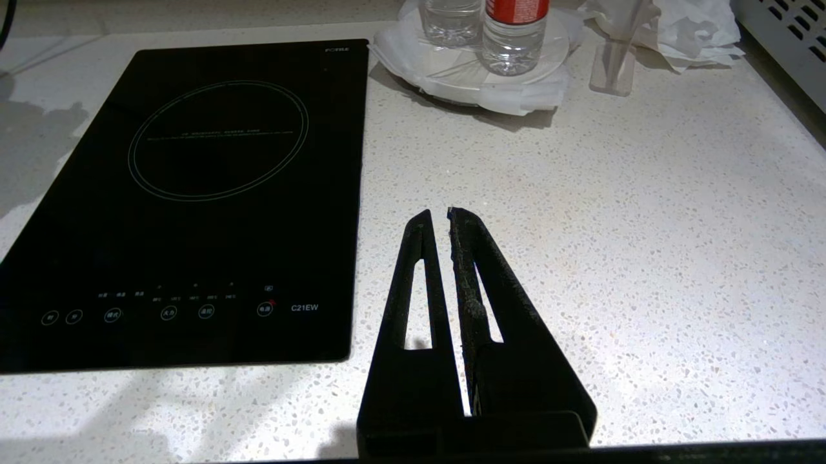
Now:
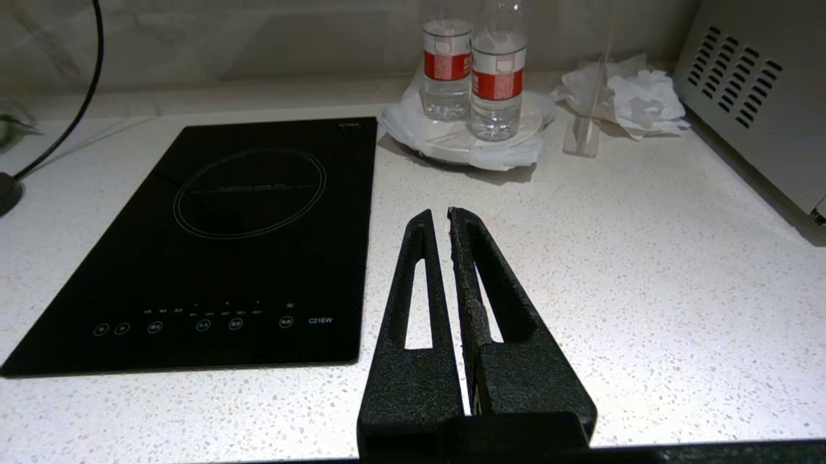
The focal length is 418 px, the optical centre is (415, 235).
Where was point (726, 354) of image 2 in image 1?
[773, 352]
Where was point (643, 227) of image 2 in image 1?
[682, 189]
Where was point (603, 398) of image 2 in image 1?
[630, 404]
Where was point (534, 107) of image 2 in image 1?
[560, 31]
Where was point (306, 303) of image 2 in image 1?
[287, 286]
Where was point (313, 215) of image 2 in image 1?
[294, 170]
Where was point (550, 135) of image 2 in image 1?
[576, 66]
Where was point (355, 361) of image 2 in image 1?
[346, 357]
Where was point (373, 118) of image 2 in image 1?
[364, 42]
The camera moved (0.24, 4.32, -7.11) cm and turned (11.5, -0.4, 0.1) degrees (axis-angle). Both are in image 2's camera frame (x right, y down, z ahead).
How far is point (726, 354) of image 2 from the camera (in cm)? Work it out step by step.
Match in image 1: (773, 352)
Lens distortion: small
Without the rotation = (773, 352) rotated by (-11.5, 0.4, -0.1) degrees = (808, 450)
Disparity in y = 450 - 354 = 96 px
Pixels from centre = 450 - 235 = 215 px
Depth = (focal length * move down - pixels from centre * move ahead) / disparity = (418 * 4.32 - 215 * (-7.11)) / 96 = (1805.76 - (-1528.65)) / 96 = 3334.41 / 96 = 34.7 cm
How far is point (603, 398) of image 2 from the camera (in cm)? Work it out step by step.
Match in image 1: (630, 404)
Lens distortion: small
Without the rotation = (630, 404) rotated by (-11.5, 0.4, -0.1) degrees = (659, 512)
Disparity in y = 512 - 398 = 114 px
Pixels from centre = 512 - 235 = 277 px
Depth = (focal length * move down - pixels from centre * move ahead) / disparity = (418 * 4.32 - 277 * (-7.11)) / 114 = (1805.76 - (-1969.47)) / 114 = 3775.23 / 114 = 33.1 cm
